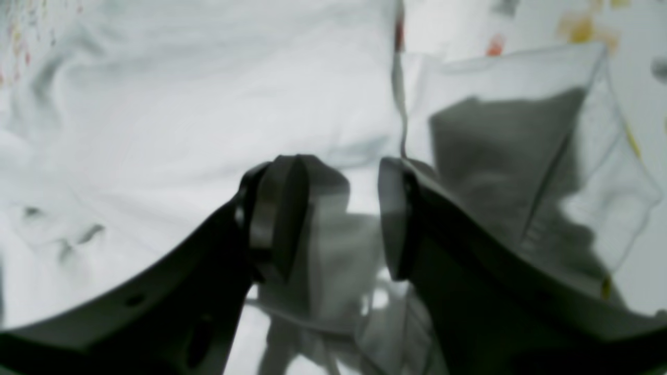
sensor-to-surface at [101, 338] distance - 45 mm
sensor-to-surface at [614, 316] distance - 48 mm
sensor-to-surface at [144, 292] distance - 58 mm
